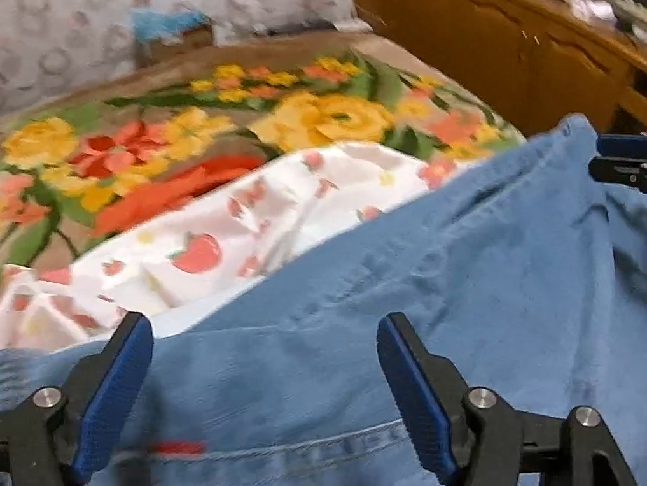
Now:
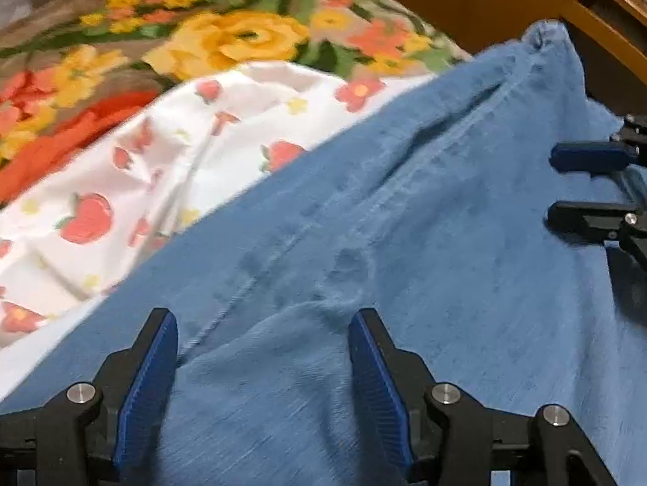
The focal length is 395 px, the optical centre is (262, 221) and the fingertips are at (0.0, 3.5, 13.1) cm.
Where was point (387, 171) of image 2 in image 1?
[450, 220]
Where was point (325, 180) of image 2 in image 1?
[399, 227]
